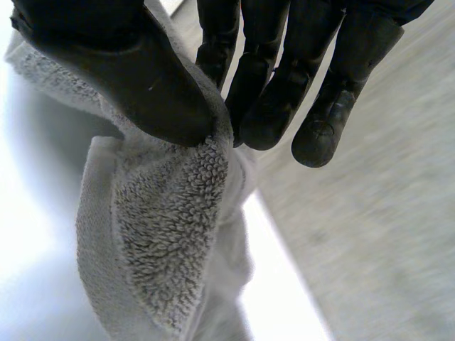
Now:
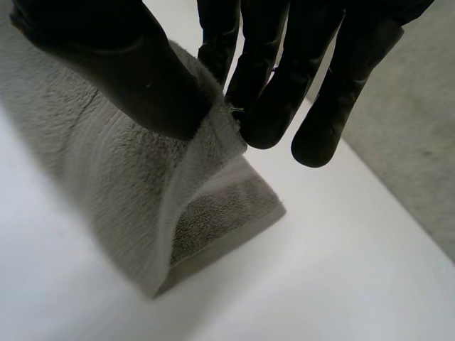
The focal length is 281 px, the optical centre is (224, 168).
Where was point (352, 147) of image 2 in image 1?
[315, 302]
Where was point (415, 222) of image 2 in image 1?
out of view
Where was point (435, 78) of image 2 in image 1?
[423, 254]
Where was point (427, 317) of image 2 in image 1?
out of view
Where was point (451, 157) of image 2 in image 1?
out of view
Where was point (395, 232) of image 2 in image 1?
out of view
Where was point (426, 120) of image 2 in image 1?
[409, 301]
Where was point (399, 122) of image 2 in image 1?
[376, 291]
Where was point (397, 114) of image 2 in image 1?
[374, 280]
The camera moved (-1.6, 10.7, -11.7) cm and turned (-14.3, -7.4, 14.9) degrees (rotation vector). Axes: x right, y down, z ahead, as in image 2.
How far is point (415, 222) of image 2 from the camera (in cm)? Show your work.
Same point in image 1: out of view, so can't triangulate
Depth by eye ≈ 59.1 cm
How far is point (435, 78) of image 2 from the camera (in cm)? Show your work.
Same point in image 1: (423, 254)
Lens distortion: small
Without the rotation = (423, 254) rotated by (14.3, 7.4, -14.9) degrees = (486, 125)
Disparity in x = 486 - 435 = 51 px
Pixels from centre = 486 - 224 = 262 px
Depth = (focal length × move right - pixels from centre × move ahead) / disparity = (281 × (-1.6) - 262 × (-11.7)) / 51 = (-449.6 - (-3065.4)) / 51 = 2615.8 / 51 = 51.3 cm
